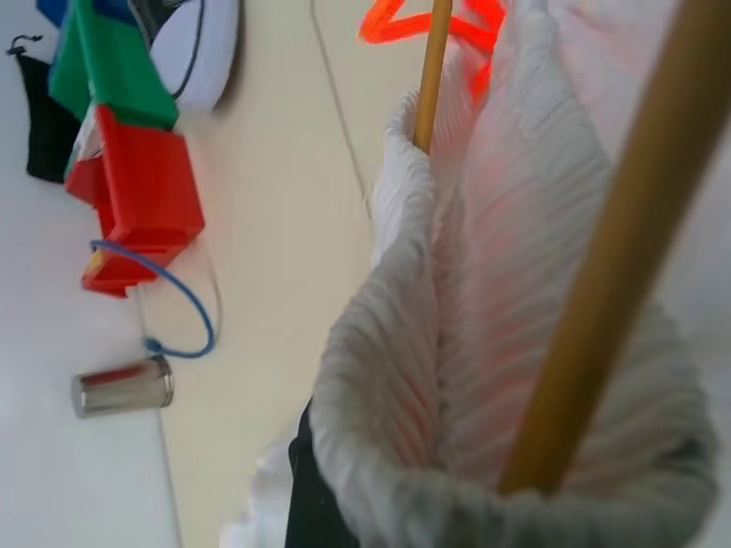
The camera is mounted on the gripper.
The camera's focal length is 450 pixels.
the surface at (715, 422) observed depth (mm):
168
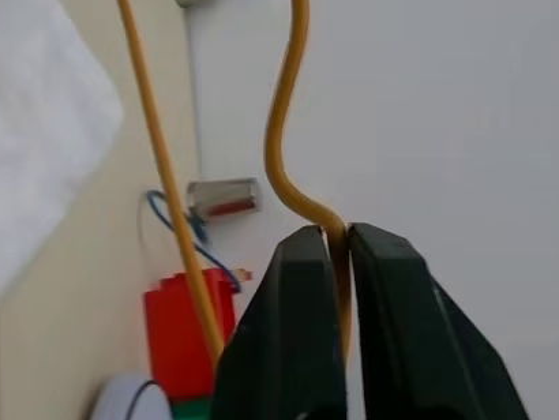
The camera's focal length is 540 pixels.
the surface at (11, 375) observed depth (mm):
320
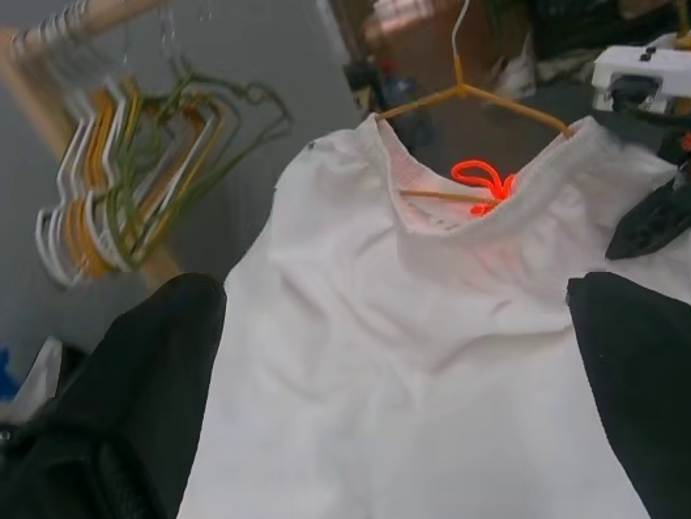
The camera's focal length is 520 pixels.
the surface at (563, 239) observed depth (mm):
313
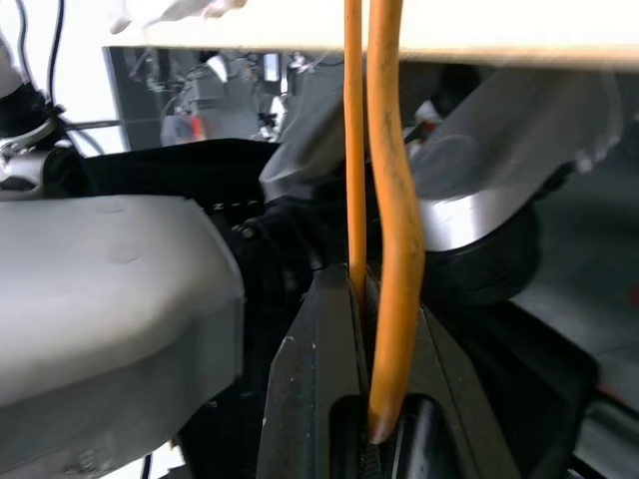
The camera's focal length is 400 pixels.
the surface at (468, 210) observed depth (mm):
253
